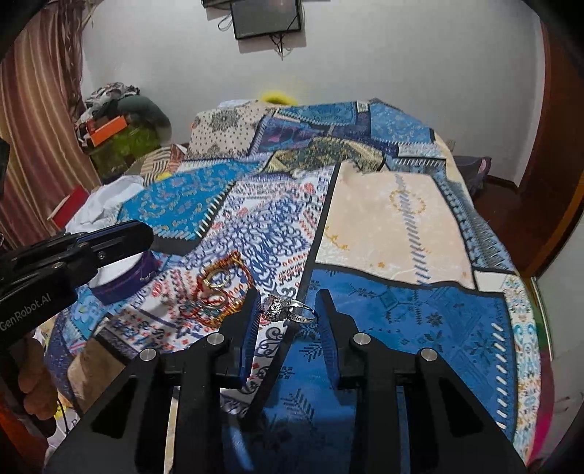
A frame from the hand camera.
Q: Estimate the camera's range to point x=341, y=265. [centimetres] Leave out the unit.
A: 18.3
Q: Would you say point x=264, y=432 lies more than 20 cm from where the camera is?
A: nope
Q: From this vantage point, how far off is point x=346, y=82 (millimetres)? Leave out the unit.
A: 1093
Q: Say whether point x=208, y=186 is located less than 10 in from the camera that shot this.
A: nope
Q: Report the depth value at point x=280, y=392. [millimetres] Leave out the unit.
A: 101
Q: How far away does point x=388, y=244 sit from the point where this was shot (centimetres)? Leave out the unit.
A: 21.0
